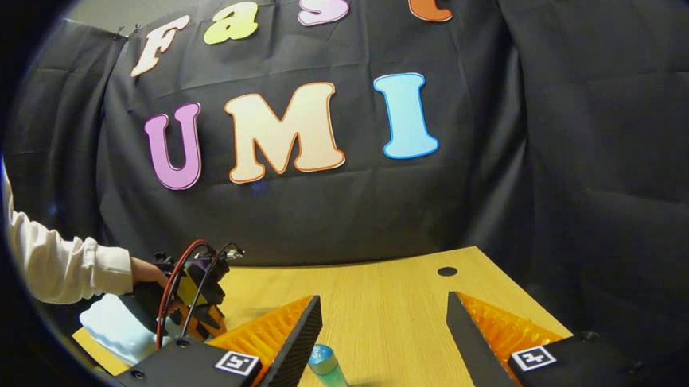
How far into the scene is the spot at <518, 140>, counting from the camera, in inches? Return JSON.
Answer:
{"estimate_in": 30.5}
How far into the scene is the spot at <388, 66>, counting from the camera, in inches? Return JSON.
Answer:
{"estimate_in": 30.5}
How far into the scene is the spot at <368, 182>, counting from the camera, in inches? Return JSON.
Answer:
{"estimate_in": 30.6}
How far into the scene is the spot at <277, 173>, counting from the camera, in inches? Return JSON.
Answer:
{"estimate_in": 31.1}
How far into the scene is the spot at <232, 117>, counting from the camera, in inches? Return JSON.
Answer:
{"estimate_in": 31.0}
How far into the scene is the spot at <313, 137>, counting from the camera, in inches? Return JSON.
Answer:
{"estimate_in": 30.7}
